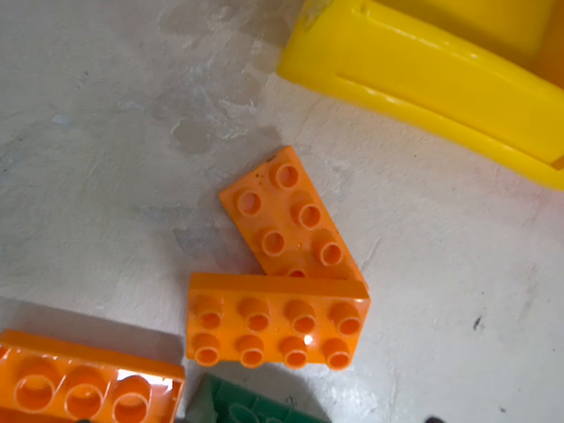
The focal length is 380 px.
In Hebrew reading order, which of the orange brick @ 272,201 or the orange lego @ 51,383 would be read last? the orange lego
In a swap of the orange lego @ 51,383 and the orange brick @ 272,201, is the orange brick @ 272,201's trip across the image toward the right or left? left
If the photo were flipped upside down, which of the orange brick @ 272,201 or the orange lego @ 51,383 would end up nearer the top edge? the orange lego
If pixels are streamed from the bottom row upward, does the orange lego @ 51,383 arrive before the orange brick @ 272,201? yes
